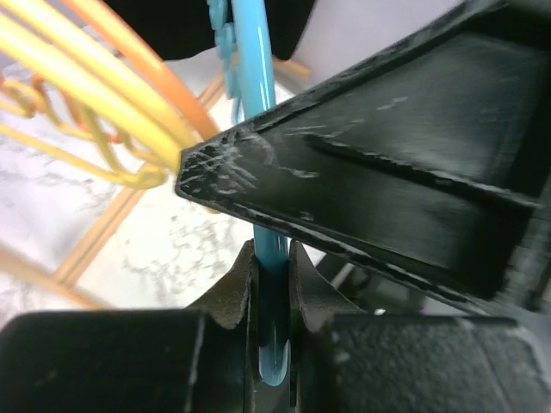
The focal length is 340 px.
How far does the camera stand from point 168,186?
0.588m

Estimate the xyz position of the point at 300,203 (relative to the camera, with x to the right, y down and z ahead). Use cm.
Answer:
(0.5, -0.1, 8.1)

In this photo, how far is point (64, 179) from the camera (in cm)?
57.2

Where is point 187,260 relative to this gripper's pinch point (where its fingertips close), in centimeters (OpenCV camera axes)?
(-14.7, 6.5, 38.9)

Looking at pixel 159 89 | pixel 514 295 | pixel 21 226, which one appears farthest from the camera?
pixel 21 226

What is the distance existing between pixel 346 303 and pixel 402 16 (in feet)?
1.867

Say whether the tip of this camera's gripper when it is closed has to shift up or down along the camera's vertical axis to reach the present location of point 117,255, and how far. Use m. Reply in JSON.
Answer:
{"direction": "down", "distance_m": 0.057}

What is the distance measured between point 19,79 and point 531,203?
833 millimetres

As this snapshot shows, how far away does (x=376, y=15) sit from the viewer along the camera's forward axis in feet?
1.776

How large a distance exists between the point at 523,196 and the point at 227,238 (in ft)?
1.679

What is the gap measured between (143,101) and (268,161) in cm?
6.4

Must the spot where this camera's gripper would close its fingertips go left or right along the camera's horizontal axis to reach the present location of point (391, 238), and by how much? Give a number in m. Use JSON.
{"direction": "right", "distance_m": 0.027}

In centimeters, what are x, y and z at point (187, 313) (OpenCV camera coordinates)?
(-1.1, 1.3, 4.0)

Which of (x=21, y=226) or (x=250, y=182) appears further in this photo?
(x=21, y=226)

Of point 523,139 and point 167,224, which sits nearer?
point 523,139

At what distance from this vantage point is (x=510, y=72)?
70mm

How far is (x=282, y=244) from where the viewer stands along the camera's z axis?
0.375 ft

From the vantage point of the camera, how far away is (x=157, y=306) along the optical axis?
505 mm

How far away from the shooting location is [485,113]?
72 mm

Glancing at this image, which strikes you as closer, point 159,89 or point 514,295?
point 514,295

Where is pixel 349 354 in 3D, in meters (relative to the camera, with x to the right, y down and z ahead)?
(0.007, 0.015, 0.034)

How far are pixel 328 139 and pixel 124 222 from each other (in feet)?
1.790

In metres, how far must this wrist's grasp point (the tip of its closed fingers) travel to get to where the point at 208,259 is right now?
0.414

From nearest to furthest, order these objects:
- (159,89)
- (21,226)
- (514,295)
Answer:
1. (514,295)
2. (159,89)
3. (21,226)

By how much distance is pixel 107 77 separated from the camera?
4.45 inches

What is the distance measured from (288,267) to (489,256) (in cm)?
6.2

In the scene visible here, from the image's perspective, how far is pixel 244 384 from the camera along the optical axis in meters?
0.070
